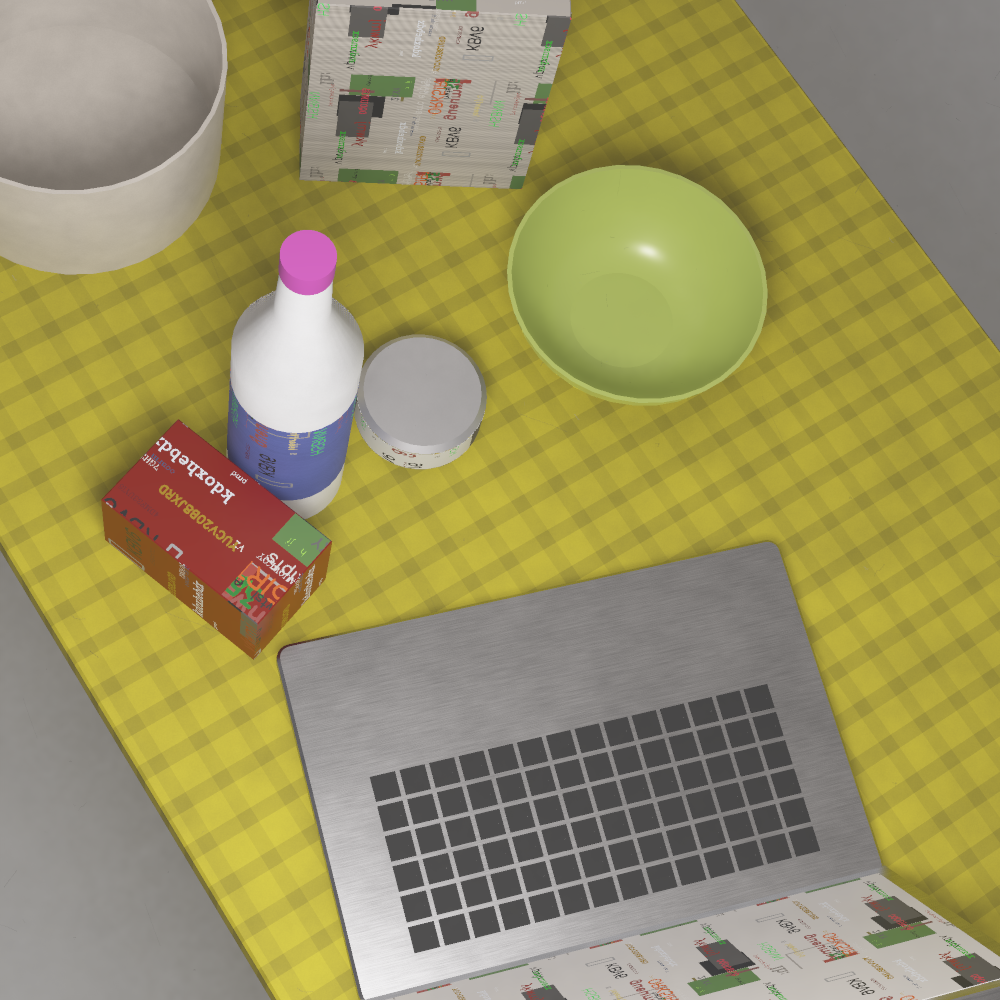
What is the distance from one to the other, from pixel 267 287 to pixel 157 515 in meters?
0.217

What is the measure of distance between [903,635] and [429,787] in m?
0.335

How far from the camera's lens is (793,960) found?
124.5 centimetres

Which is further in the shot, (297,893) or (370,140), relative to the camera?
(370,140)

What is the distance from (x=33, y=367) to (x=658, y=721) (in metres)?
0.466

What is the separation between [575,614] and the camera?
55.20 inches

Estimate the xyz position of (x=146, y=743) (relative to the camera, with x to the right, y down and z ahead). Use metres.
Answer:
(-0.218, 0.150, 1.347)

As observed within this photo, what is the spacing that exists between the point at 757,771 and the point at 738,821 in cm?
3.5

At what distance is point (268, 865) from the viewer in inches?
52.38

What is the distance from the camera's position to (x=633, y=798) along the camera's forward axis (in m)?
1.363

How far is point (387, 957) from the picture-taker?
1308 mm

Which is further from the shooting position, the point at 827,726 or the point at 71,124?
the point at 71,124

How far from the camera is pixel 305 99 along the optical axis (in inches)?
56.38

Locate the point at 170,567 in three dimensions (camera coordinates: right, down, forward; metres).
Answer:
(-0.202, 0.041, 1.337)

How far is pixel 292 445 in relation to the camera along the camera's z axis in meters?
1.290

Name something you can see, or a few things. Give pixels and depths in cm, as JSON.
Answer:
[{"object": "bowl", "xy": [636, 285], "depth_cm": 150.3}, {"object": "box", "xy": [427, 89], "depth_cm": 139.6}]

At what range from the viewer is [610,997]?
1.237 metres
